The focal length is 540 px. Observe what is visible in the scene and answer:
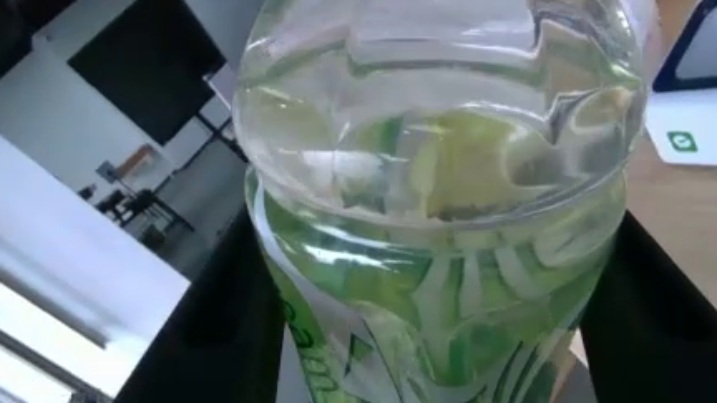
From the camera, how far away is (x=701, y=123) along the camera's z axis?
334 mm

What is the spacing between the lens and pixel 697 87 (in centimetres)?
33.8

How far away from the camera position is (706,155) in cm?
35.1

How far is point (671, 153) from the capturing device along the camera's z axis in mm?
375

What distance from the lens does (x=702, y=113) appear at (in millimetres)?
328

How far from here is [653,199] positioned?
388mm

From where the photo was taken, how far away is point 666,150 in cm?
37.8
